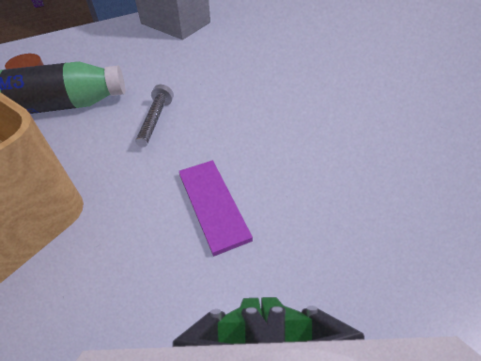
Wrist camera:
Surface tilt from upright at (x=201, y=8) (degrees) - 0 degrees
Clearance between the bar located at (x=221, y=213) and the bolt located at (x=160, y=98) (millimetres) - 45mm
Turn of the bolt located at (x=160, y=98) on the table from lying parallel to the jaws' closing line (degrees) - 80 degrees
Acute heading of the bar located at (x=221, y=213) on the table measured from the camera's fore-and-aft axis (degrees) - 22 degrees
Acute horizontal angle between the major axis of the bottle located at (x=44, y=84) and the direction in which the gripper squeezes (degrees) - 8 degrees
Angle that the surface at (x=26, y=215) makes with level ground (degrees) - 90 degrees
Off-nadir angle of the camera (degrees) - 39 degrees
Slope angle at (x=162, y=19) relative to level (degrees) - 90 degrees
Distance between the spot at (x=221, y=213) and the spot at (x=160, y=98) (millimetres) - 154mm
